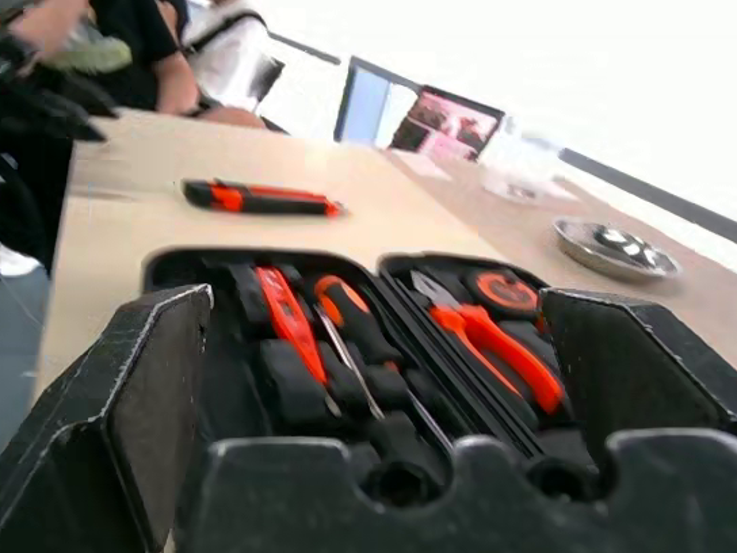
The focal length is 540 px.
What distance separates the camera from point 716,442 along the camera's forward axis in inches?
2.04

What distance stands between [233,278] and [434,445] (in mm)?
154

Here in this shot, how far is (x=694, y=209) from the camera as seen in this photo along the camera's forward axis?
33.67 inches

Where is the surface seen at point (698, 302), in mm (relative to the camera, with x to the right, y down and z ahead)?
(356, 29, 590)

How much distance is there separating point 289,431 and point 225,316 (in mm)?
96

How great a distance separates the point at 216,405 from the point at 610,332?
196 mm

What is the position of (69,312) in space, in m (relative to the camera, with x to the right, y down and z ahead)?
(-0.167, 0.020, 0.290)

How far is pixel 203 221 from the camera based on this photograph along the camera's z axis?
44.4 centimetres

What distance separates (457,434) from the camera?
246mm

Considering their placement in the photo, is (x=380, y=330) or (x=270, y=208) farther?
(x=270, y=208)

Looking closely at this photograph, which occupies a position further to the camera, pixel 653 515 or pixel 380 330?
pixel 380 330

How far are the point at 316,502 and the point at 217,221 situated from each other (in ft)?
1.409

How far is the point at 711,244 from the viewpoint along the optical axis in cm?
84.6

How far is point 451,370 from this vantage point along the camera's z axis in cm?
27.9

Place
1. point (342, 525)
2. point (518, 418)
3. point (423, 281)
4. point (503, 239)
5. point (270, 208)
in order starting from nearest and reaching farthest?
point (342, 525), point (518, 418), point (423, 281), point (270, 208), point (503, 239)

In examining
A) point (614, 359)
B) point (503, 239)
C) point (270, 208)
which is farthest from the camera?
point (503, 239)

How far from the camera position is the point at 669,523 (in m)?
0.044

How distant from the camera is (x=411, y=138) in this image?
4.023ft

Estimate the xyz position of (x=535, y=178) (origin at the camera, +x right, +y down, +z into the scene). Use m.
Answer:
(0.237, -0.139, 0.773)

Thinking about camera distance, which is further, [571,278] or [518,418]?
[571,278]

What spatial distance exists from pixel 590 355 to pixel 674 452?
37 mm

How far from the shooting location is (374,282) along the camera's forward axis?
35.2cm

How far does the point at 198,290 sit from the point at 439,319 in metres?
0.247
